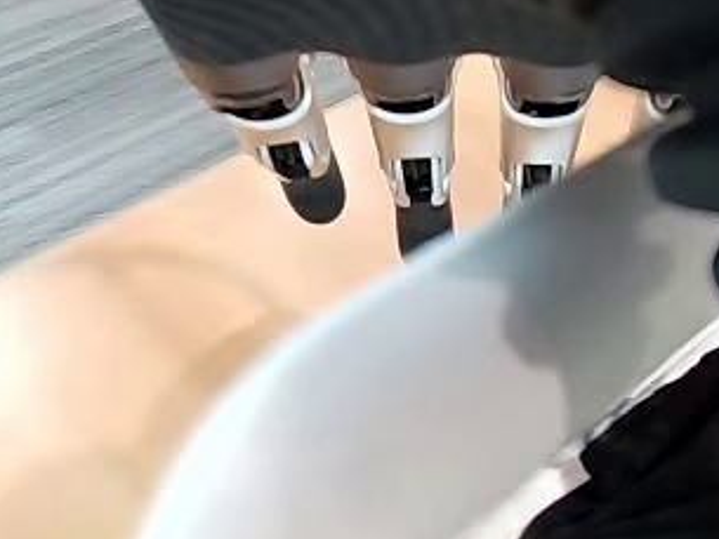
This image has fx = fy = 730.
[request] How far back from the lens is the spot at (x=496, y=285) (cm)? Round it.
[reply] Approximately 9 cm.
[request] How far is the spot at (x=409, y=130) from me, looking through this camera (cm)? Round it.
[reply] Estimated at 15 cm.
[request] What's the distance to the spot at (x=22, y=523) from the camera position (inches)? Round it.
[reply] Looks like 6 in.
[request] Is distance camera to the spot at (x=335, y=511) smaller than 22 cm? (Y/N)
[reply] Y
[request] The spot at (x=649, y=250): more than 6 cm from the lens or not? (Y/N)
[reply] Y
